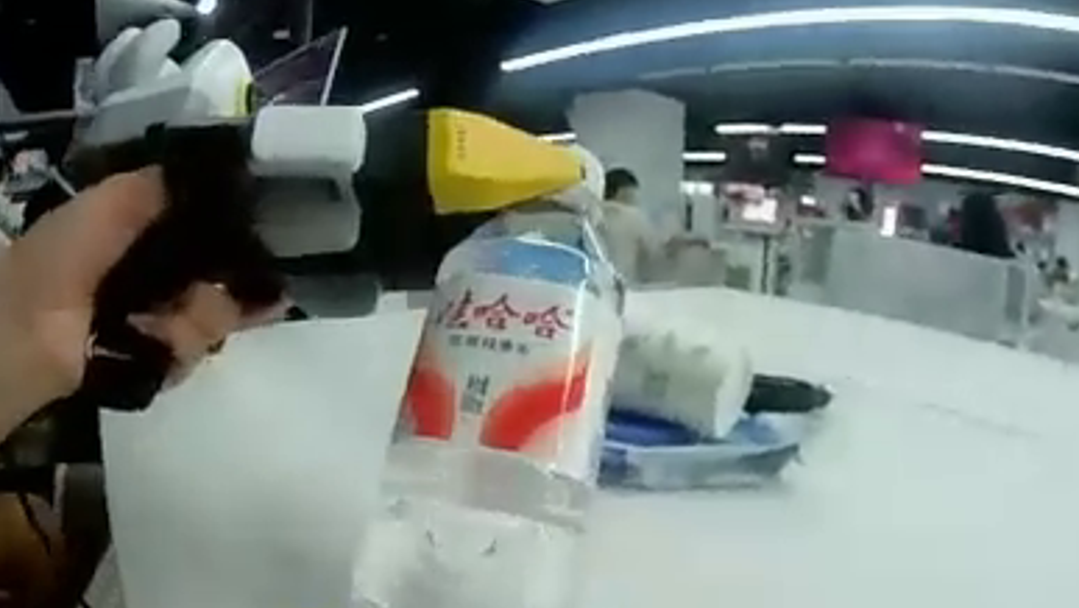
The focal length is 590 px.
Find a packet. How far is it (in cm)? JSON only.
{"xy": [701, 414], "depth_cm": 29.7}
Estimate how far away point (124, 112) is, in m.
0.167
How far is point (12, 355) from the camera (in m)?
0.145
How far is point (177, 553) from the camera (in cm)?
22.5
